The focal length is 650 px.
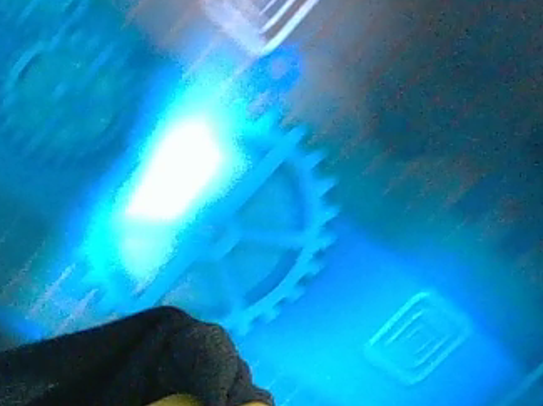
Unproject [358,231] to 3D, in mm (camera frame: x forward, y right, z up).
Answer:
(751, 97, -32)

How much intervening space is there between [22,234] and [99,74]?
17.9 cm

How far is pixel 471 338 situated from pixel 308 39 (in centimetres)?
47.1

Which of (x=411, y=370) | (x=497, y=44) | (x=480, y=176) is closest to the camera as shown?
(x=497, y=44)

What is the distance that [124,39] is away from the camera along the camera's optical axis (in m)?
0.578

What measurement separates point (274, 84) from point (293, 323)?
0.292m

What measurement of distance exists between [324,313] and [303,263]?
8.0cm

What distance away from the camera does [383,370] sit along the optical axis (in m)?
0.855

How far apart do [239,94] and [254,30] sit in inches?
2.46

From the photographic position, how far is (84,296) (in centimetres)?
67.5

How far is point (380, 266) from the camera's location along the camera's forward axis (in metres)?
0.781

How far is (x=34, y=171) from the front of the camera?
602 mm

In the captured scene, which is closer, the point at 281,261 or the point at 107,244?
the point at 107,244

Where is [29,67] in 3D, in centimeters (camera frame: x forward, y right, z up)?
(56.1, -21.6, 12.1)

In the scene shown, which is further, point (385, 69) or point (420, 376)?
point (420, 376)

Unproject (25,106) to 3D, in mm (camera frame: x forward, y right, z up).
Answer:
(574, -224, 89)

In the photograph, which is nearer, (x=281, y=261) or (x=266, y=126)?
(x=266, y=126)

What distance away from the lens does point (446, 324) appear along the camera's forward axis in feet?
2.804

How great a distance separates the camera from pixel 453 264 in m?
0.815

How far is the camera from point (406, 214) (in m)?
0.761

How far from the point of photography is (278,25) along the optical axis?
24.39 inches

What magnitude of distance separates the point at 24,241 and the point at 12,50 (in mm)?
190

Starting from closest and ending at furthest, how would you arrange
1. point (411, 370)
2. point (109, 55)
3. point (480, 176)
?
point (109, 55) < point (480, 176) < point (411, 370)
